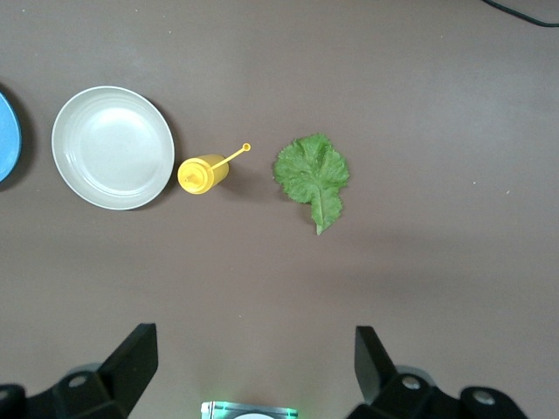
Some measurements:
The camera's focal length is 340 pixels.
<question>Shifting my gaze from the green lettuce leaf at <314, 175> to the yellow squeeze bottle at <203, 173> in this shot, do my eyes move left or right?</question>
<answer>left</answer>
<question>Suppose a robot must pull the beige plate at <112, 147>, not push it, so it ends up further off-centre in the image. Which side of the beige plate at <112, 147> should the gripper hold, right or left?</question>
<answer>left</answer>
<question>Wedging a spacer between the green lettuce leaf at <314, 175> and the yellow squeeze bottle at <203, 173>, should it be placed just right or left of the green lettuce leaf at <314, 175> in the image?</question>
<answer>left</answer>
